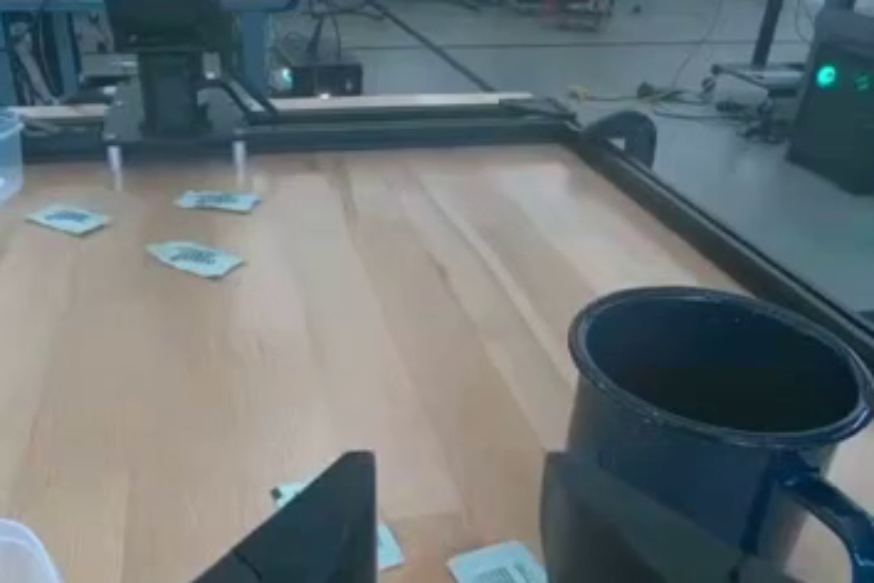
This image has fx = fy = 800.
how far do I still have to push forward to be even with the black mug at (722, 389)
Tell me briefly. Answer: It's 0.223m.
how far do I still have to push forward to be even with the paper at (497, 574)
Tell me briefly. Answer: It's 0.170m.
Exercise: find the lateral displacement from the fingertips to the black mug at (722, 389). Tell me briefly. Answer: Around 0.134m right.
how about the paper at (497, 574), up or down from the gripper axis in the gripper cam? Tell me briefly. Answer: Go down.
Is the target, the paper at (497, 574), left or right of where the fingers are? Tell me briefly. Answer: Right, judging by the image.
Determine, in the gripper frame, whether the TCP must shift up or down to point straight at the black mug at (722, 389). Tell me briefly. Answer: The gripper should go down.
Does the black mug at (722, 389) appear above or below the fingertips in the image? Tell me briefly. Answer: In the image, the black mug at (722, 389) is above the fingertips.
